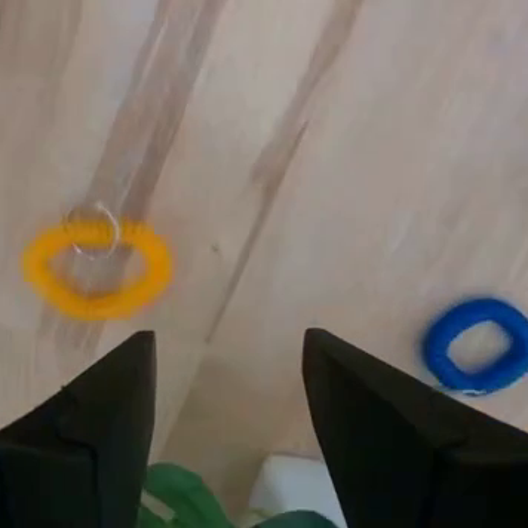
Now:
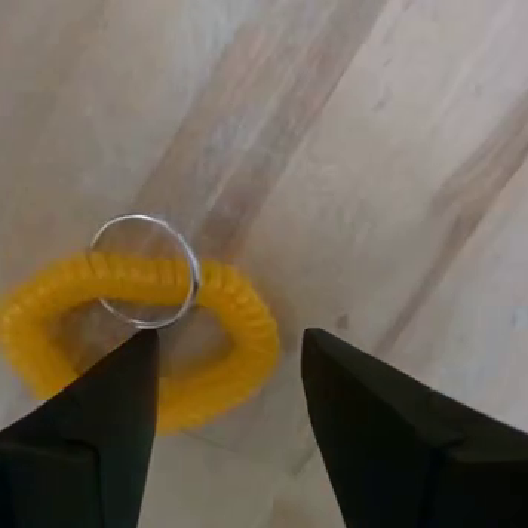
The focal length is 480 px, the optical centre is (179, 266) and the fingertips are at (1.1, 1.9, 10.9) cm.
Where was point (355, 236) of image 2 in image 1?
[210, 200]
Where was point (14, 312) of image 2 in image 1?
[29, 259]
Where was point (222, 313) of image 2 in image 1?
[142, 248]
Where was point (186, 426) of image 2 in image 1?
[122, 315]
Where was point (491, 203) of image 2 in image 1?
[284, 175]
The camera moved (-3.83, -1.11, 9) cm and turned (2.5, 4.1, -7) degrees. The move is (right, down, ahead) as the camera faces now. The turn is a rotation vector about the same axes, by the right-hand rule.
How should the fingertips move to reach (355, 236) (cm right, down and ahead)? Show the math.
Match in image 1: (210, 200)
Lens distortion: small
Corrected for the turn = (210, 200) rotated by (-2.5, -4.1, 7) degrees = (182, 223)
Parallax in x = 182 - 355 = -173 px
Pixels from centre = 182 - 179 = 3 px
Depth = (focal length * move right - pixels from centre * move ahead) / parallax = (480 * (-3.83) - 3 * 9) / (-173) = (-1838.4 - 27) / (-173) = -1865.4 / (-173) = 10.8 cm
Right of the camera = (x - centre x) * depth / focal length = (355 - 179) * 10.8 / 480 = 4.0 cm
Down from the camera = (y - centre y) * depth / focal length = (236 - 266) * 10.8 / 480 = -0.7 cm
From the fingertips = (right, down, depth) - fingertips = (4.0, -0.7, 10.8) - (1.1, 1.9, 10.9) = (2.9, -2.6, -0.1) cm
Is that point where the fingertips would close? no
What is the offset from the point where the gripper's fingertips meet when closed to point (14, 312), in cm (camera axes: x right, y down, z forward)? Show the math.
Match in image 1: (29, 259)
Lens distortion: small
Corrected for the turn = (29, 259) rotated by (-2.5, -4.1, 7) degrees = (-9, 259)
Parallax in y = 259 - 312 = -53 px
Pixels from centre = 259 - 266 = -7 px
Depth = (focal length * move down - pixels from centre * move ahead) / parallax = (480 * (-1.11) - (-7) * 9) / (-53) = (-532.8 - (-63)) / (-53) = -469.8 / (-53) = 8.9 cm
Right of the camera = (x - centre x) * depth / focal length = (14 - 179) * 8.9 / 480 = -3.1 cm
Down from the camera = (y - centre y) * depth / focal length = (312 - 266) * 8.9 / 480 = 0.9 cm
From the fingertips = (right, down, depth) - fingertips = (-3.1, 0.9, 8.9) - (1.1, 1.9, 10.9) = (-4.2, -1.0, -2.0) cm
Is that point where the fingertips would close? maybe
